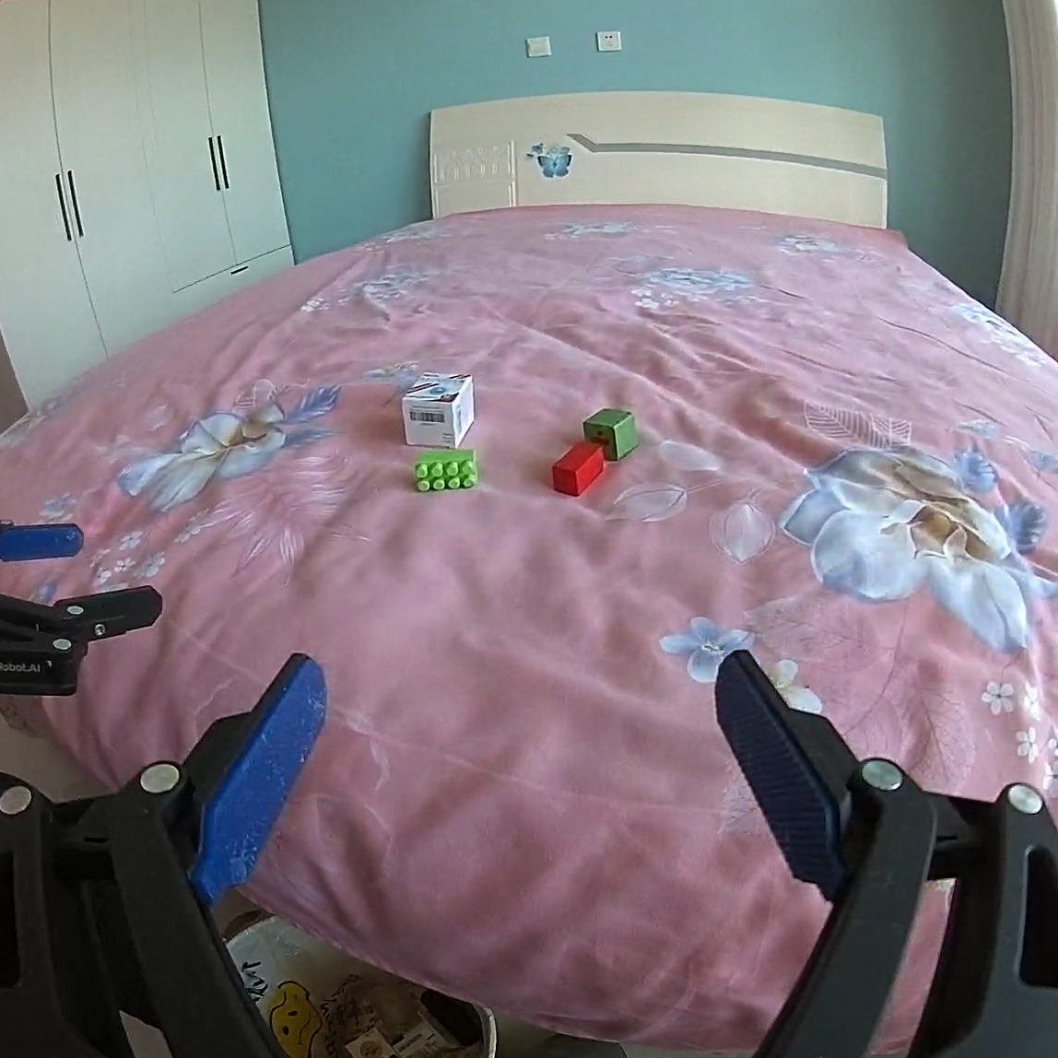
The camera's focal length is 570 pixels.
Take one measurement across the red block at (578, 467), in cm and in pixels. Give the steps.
True size ~ 4.9 cm
Endpoints: (555, 491), (601, 445)
Size in pixels = sqrt((601 - 555)**2 + (491 - 445)**2) = 65 px
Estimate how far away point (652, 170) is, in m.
1.773
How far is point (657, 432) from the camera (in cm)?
45.4
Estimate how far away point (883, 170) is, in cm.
144.4
